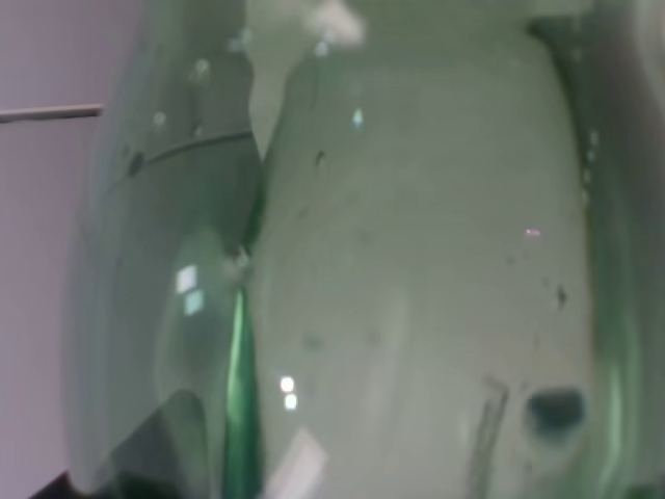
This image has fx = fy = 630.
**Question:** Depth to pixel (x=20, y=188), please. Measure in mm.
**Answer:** 383 mm.

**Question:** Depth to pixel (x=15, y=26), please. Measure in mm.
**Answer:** 380 mm.

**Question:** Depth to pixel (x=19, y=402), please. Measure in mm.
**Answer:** 375 mm.

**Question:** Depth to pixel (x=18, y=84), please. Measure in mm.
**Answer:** 383 mm.

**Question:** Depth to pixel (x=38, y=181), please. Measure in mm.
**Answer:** 388 mm.

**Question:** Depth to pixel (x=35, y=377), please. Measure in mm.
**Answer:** 379 mm.

